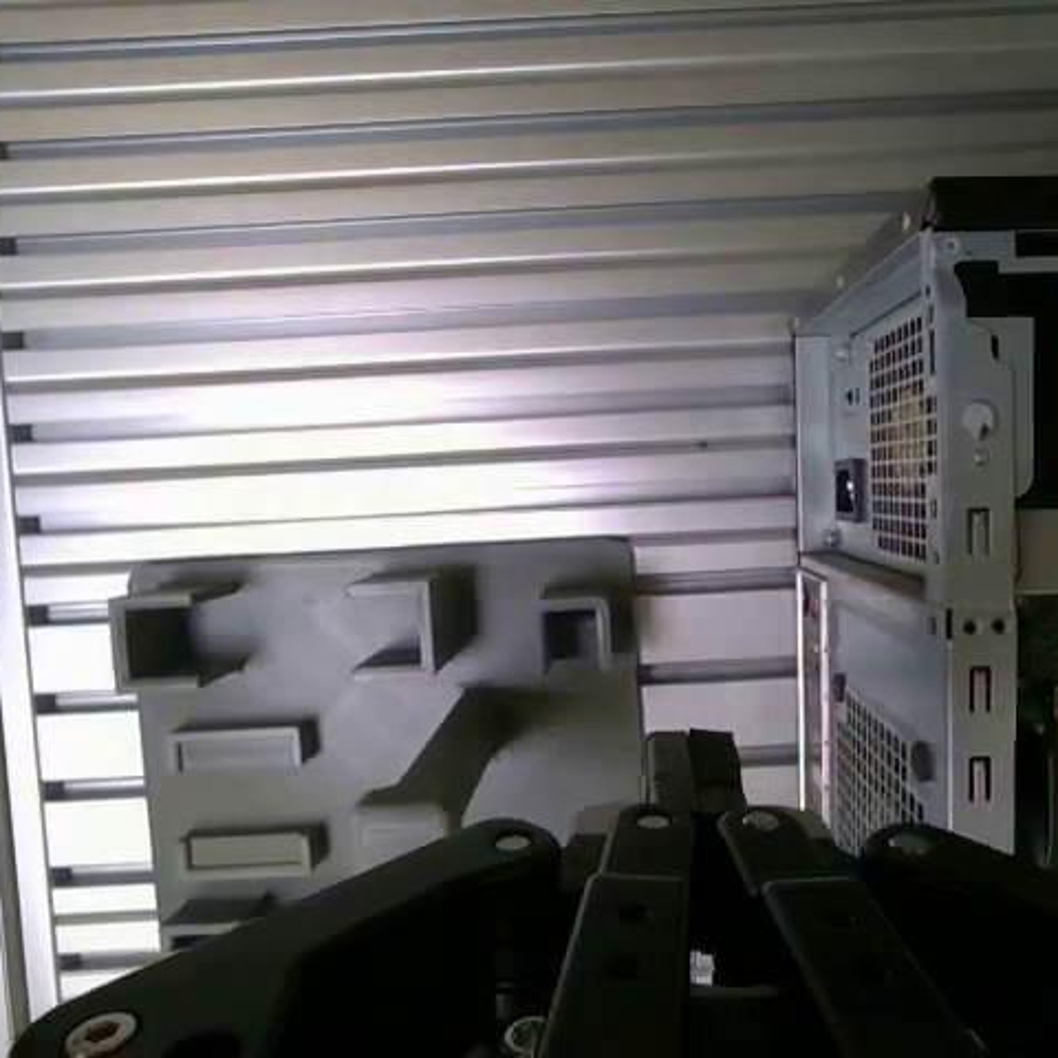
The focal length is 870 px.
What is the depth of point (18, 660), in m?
0.381
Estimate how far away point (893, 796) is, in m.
0.252
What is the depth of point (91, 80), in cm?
36.3
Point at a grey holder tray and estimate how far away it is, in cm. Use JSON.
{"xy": [347, 706], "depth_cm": 37.4}
